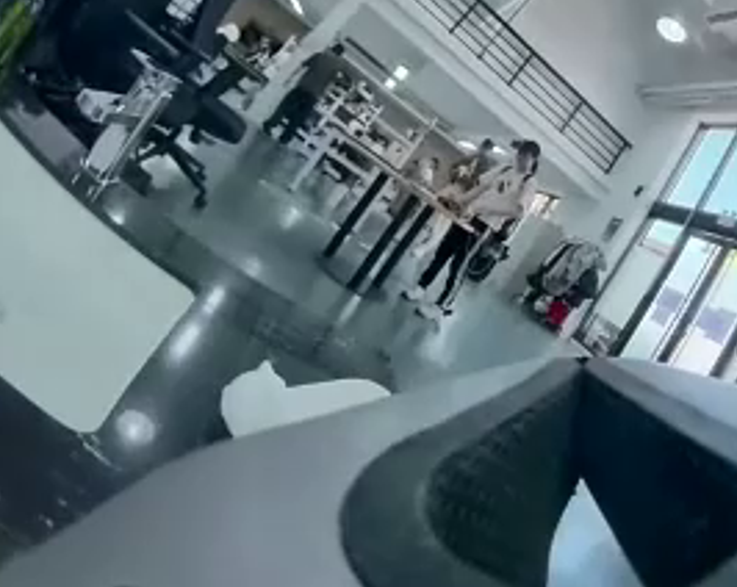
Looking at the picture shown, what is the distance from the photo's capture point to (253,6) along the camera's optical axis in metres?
6.12

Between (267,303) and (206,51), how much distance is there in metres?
1.99

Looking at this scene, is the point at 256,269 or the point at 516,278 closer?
the point at 256,269

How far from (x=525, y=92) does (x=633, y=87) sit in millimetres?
2034

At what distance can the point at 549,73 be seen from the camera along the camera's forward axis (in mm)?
5338

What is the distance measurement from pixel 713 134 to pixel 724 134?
205 millimetres

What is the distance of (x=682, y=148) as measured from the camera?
474.1 cm

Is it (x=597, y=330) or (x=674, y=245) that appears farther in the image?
(x=597, y=330)

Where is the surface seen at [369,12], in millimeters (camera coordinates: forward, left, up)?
(5287, 291, 3839)

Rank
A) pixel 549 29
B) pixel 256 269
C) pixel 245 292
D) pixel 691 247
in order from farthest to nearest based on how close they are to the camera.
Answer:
pixel 549 29
pixel 691 247
pixel 256 269
pixel 245 292

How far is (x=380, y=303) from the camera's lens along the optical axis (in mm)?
2924

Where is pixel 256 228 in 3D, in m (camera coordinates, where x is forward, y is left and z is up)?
(2.672, 0.669, 0.358)

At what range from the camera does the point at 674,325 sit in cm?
430.8

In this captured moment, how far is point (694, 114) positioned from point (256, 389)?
706.5 cm

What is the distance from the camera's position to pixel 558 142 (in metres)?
5.73

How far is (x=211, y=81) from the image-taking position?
1.94m

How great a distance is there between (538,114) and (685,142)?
242.5cm

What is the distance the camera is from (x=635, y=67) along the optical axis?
5.19 m

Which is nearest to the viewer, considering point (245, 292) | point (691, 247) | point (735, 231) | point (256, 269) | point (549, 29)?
point (245, 292)

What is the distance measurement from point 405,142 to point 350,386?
602.1 cm

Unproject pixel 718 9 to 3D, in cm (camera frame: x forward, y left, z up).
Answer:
(310.4, -419.2, 349.6)

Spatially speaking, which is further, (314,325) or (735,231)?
(735,231)

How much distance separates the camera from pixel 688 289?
4.29 metres
